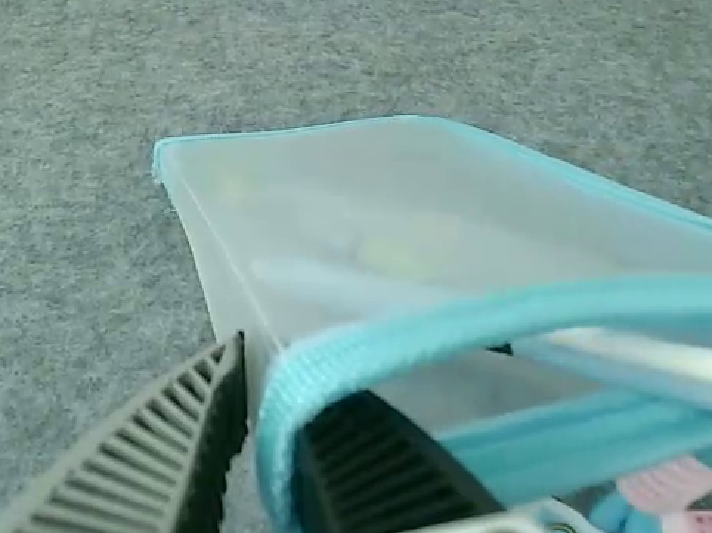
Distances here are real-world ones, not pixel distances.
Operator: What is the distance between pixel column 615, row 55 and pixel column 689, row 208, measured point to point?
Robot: about 8.9 centimeters
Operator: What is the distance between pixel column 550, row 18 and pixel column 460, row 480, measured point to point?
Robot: about 28.5 centimeters
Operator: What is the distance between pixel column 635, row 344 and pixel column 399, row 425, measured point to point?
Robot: about 5.3 centimeters
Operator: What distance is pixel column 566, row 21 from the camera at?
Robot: about 32.2 centimeters
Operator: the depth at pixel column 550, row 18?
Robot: about 32.3 centimeters
